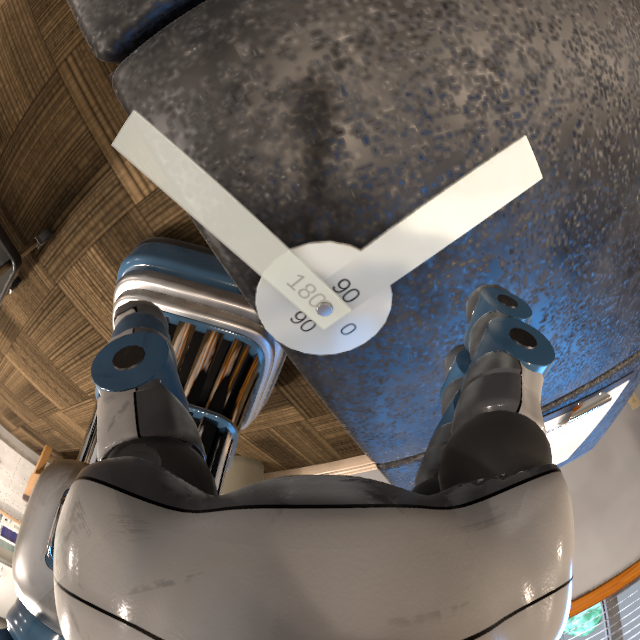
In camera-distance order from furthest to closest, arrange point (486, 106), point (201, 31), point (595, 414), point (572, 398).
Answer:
1. point (595, 414)
2. point (572, 398)
3. point (486, 106)
4. point (201, 31)

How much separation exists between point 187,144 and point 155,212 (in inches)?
25.09

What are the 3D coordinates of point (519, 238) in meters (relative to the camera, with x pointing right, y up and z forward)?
(0.119, 0.049, 0.142)

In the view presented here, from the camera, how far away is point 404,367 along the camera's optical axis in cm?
20.8

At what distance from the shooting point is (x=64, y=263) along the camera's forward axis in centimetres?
67.1

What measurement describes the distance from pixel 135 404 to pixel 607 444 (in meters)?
1.651

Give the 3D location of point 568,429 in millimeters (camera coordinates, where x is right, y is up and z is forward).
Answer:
(394, -173, 321)

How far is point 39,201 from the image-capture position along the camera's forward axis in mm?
532

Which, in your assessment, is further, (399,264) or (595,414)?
(595,414)

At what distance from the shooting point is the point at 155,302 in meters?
0.524

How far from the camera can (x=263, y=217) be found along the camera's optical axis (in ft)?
0.453

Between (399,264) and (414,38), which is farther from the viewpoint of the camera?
(399,264)

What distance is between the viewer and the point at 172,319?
1.771 feet

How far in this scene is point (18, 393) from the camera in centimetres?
117.5

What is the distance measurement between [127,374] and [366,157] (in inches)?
5.02

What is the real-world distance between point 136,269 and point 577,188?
0.724m

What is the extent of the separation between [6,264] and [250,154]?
0.852 m

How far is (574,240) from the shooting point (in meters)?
0.139

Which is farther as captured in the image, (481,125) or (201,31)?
(481,125)

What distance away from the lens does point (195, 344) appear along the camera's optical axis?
0.552 m

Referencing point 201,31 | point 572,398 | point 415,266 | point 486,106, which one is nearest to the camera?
point 201,31

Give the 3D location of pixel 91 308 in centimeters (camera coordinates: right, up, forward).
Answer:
(-78.1, 3.9, 78.4)

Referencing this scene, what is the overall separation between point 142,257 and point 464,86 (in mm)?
650
